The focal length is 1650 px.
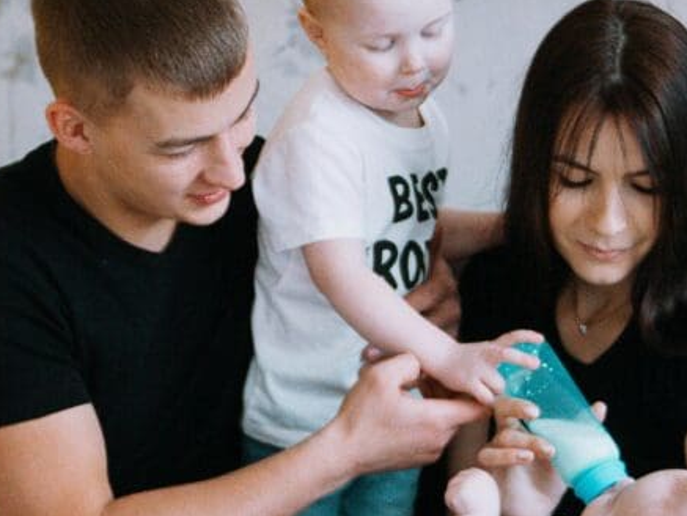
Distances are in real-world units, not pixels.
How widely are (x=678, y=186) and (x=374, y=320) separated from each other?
35 cm

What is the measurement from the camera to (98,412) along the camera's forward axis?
1828mm

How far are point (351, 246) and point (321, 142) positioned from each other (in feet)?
0.39

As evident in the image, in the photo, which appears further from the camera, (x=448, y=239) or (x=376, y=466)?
(x=448, y=239)

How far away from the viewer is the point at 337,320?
1.89 meters

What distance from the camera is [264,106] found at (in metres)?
2.56

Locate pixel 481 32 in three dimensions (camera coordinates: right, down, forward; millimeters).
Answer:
(201, -327, 2428)

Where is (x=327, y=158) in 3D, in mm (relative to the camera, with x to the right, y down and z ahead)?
(-17, -107, 1783)

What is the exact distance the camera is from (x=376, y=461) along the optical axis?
170 cm

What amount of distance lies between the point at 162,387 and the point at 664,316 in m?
0.56

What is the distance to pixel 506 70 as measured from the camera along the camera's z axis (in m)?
2.43

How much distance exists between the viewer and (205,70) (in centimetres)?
171

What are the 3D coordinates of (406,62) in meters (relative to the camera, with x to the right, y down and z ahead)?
(0.07, -0.21, 1.78)

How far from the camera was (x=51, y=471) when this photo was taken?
1.68 metres

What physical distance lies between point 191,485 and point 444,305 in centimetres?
39

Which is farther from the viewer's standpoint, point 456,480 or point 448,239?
point 448,239

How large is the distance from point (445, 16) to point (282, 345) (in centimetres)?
41

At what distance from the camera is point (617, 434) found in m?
1.81

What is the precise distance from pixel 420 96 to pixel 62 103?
0.40 metres

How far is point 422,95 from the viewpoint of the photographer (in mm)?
1840
